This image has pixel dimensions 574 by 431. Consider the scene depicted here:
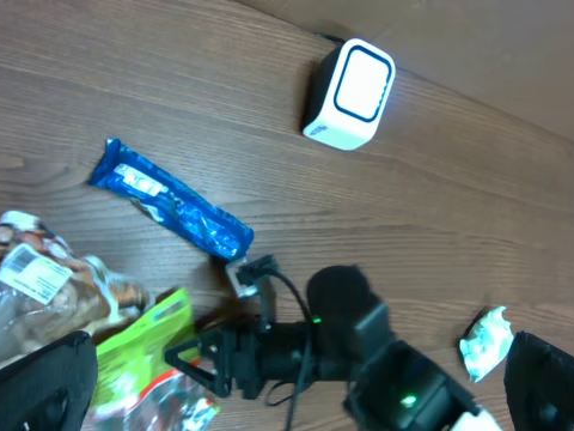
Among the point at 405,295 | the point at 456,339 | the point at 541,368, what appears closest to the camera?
the point at 541,368

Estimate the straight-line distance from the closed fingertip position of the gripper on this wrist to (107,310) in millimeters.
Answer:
331

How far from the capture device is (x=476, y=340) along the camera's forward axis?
650 millimetres

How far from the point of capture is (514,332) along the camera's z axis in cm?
74.3

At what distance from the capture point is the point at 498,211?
29.24 inches

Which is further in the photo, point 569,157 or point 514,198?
point 569,157

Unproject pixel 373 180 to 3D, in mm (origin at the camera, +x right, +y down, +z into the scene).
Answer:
(134, -55, 599)

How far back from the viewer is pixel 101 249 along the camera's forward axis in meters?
0.416

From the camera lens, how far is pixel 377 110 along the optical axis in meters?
0.520

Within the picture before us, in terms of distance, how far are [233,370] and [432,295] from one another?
0.402 meters

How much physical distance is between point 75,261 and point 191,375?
156 millimetres

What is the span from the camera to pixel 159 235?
0.445m

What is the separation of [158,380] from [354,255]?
1.011ft

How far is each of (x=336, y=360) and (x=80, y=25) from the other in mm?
438

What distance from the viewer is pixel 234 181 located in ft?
1.616

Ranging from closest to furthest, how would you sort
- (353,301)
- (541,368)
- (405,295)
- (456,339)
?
(541,368) < (353,301) < (405,295) < (456,339)

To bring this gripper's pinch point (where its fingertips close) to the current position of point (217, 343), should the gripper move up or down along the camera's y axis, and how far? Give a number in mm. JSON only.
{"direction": "down", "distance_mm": 89}

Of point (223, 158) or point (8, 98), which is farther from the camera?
point (223, 158)

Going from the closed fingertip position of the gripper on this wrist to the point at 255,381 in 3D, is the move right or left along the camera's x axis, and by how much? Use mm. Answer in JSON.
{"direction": "left", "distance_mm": 31}

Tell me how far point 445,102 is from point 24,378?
744 millimetres

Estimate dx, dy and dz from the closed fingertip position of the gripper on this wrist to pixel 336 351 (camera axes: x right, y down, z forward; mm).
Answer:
(43, 88, 251)

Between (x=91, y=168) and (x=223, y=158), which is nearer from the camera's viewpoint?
(x=91, y=168)

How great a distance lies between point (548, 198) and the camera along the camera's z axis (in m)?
0.830

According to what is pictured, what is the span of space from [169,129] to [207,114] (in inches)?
2.06

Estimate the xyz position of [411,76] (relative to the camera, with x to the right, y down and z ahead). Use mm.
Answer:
(213, -237, 656)

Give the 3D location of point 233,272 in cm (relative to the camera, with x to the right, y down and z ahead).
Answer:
(-5.6, 5.9, 40.8)

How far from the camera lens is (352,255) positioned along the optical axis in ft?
1.872
